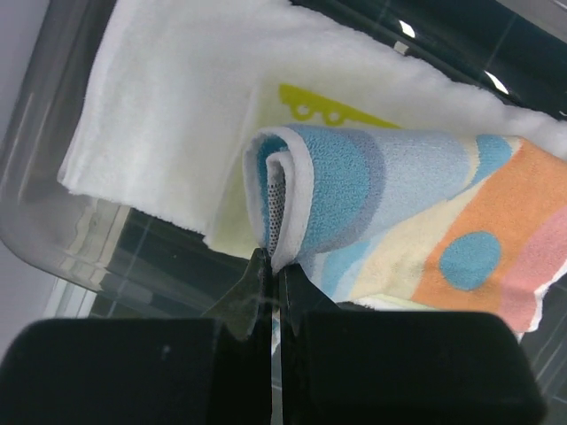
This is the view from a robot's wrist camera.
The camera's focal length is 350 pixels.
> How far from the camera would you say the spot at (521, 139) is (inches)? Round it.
9
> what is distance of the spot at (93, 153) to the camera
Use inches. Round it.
9
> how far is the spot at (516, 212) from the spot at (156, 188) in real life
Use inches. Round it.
10
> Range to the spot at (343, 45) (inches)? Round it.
10
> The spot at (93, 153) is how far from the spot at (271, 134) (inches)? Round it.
6
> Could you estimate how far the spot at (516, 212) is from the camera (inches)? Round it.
9
